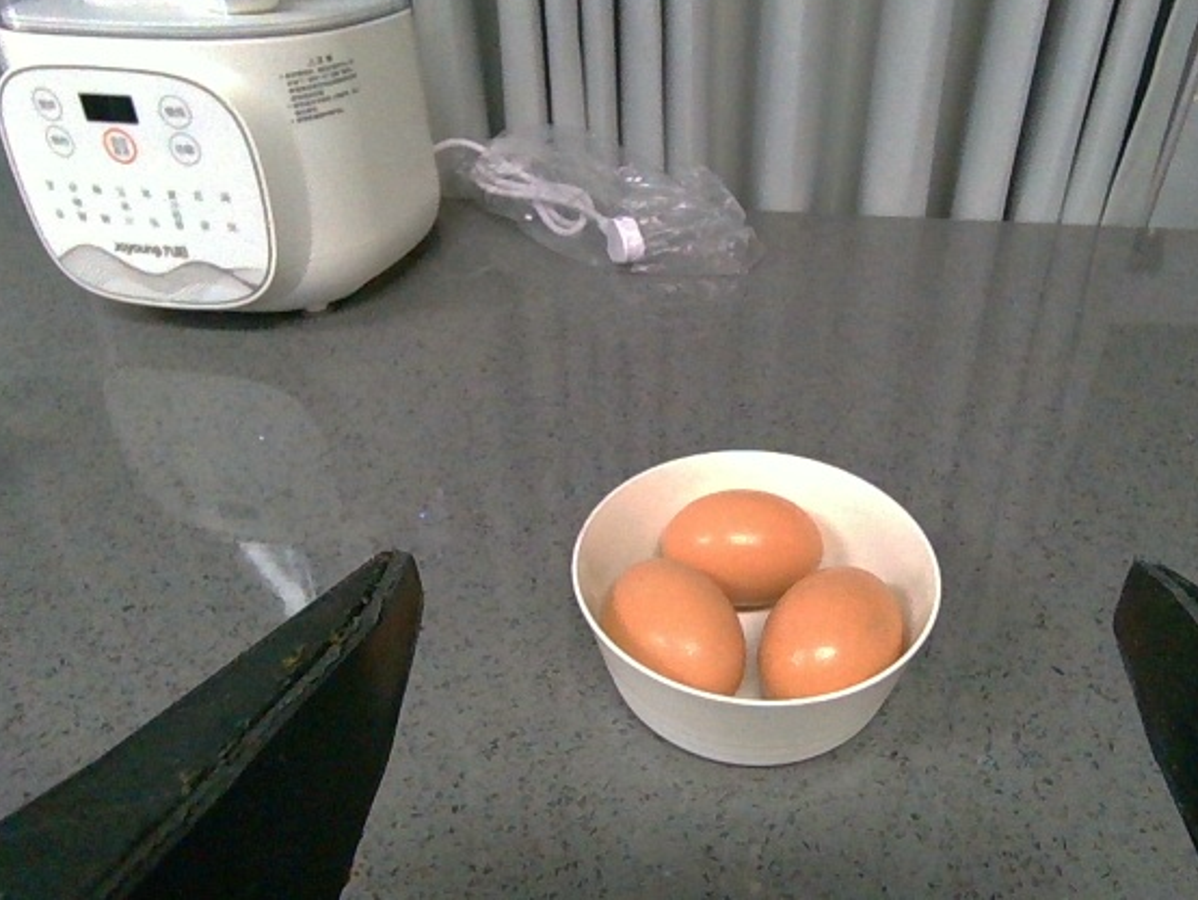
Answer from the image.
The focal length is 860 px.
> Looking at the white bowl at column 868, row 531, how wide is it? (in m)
0.114 m
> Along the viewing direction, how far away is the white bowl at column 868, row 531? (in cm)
31.1 cm
